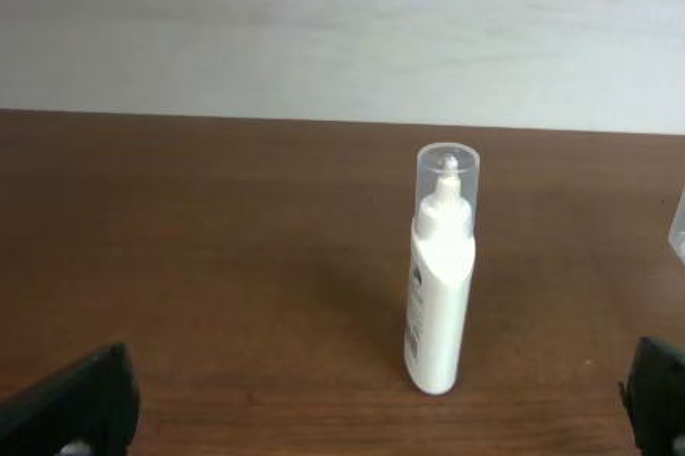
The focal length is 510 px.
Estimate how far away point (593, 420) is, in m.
0.277
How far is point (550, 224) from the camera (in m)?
0.443
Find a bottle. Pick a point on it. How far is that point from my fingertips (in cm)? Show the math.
Where the fingertips would meet: pixel (382, 368), depth ≈ 9.5 cm
Bottle: pixel (442, 243), depth ≈ 24.5 cm
Forward = object depth - fingertip depth = 24.5 - 9.5 = 15.0 cm
Right of the fingertips ≈ 2.7 cm
Down from the fingertips ≈ -0.7 cm
Total distance = √(forward² + right² + down²) = √(15.0² + 2.7² + (-0.7)²) = 15.3 cm
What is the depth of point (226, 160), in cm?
52.8
